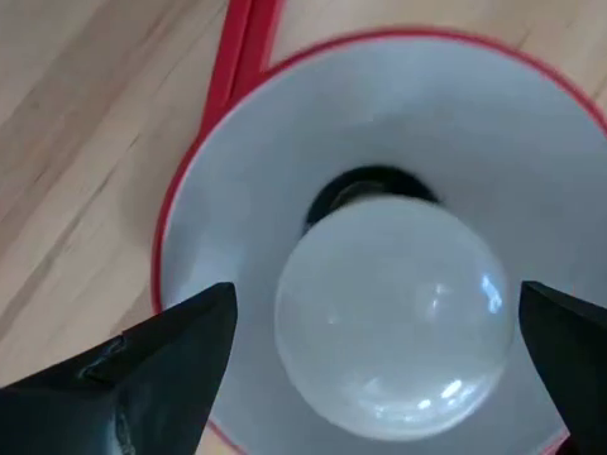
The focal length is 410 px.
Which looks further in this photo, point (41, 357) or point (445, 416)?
point (41, 357)

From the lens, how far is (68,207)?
201 mm

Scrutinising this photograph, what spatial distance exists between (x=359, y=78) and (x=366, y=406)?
0.290 ft

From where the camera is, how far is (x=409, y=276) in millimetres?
102

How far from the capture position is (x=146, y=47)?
19.6cm

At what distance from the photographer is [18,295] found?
20.2cm

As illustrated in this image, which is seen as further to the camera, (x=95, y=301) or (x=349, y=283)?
(x=95, y=301)

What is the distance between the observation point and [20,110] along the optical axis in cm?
19.0

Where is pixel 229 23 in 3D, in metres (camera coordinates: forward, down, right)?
(0.200, -0.099, -0.035)

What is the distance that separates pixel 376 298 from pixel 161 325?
50mm

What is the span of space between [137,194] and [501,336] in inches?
6.85

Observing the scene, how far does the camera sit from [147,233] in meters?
0.210

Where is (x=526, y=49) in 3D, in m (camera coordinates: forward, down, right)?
(0.238, -0.109, 0.137)

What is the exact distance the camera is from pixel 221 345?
0.322 feet

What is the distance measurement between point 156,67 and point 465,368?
0.185m

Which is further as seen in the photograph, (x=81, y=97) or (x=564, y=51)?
(x=564, y=51)

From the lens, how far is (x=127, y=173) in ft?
0.668
